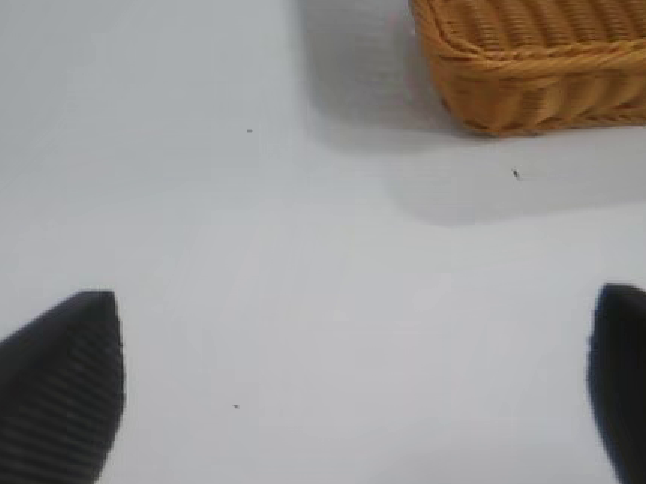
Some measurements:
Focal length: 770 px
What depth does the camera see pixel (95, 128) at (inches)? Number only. 18.4
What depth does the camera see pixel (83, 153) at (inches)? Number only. 18.0
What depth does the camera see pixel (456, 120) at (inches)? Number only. 18.2
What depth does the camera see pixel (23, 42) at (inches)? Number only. 20.3
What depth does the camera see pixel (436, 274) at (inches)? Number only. 16.0
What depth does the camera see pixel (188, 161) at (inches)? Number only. 17.8
